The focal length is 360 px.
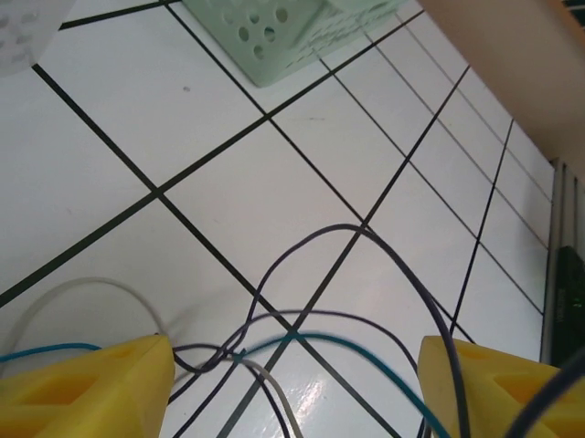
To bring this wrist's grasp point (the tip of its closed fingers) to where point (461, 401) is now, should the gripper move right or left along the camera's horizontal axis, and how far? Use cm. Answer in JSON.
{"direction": "right", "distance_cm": 3.3}

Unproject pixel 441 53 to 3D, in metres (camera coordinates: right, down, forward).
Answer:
(0.195, -0.218, 0.465)

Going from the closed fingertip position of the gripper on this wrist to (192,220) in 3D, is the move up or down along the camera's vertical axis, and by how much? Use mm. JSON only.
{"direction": "up", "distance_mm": 35}

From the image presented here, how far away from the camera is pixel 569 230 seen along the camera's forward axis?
1.518ft

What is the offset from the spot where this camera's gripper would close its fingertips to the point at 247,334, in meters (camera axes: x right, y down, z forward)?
(-0.023, 0.021, 0.083)

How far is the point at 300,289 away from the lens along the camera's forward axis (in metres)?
0.20

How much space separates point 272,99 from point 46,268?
17.6 centimetres

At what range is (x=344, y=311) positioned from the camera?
0.21 metres

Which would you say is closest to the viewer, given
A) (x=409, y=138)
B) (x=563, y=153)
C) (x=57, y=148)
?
(x=57, y=148)

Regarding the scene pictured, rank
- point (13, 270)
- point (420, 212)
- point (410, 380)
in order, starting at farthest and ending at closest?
point (420, 212) > point (410, 380) > point (13, 270)

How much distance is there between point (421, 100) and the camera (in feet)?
1.26

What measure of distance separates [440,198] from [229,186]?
206mm

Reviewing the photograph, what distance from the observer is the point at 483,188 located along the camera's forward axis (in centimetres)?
37.9

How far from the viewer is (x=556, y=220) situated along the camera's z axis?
452 millimetres

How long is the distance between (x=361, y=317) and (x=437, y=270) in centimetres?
9.4

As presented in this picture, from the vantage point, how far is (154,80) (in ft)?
0.68

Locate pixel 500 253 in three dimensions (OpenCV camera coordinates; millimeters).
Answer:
(200, 31, 343)

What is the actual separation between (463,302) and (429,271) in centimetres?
4.1

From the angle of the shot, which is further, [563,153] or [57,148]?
[563,153]

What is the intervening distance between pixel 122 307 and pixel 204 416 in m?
0.06

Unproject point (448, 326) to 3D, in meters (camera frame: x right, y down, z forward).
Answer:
(0.114, 0.076, 0.260)

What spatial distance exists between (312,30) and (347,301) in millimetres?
160

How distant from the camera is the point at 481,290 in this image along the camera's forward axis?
300mm

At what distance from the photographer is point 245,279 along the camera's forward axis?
0.619ft

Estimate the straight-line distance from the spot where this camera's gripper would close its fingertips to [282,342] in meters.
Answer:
0.10

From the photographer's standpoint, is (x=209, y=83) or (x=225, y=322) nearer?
(x=225, y=322)

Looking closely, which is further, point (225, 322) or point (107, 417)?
point (225, 322)
